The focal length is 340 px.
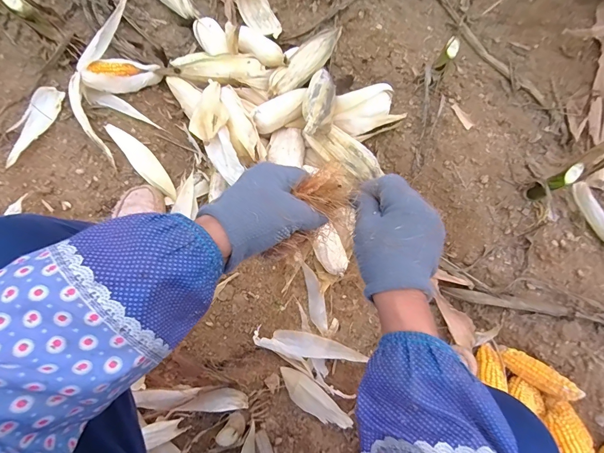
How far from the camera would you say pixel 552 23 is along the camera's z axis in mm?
895

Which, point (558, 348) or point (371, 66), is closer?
point (558, 348)

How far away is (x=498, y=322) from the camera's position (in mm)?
669

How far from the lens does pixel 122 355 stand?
214 mm

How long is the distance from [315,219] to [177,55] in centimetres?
77.5

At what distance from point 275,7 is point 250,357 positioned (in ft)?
2.77

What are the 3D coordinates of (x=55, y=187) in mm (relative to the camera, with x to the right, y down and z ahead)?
(-510, -81, 713)

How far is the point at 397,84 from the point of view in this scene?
30.65 inches

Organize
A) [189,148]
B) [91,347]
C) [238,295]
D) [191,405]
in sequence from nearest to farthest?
[91,347], [191,405], [238,295], [189,148]

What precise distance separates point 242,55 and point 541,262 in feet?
2.56

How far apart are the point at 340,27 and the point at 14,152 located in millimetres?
766

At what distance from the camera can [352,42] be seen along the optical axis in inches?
32.08

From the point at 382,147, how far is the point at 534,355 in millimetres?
508

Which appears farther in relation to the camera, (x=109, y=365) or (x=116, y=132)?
(x=116, y=132)

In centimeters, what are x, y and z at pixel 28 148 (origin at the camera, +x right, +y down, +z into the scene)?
(-57.5, -16.4, 72.5)

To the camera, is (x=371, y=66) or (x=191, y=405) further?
(x=371, y=66)

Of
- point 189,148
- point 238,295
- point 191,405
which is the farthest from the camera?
point 189,148

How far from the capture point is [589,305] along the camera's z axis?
653 mm

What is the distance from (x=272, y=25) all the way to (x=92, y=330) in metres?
0.90

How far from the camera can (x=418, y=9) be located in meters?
0.94

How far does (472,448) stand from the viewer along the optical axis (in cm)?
21.8

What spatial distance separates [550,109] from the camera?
0.87m

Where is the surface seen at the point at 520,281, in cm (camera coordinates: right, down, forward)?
(42.0, 10.6, 66.2)
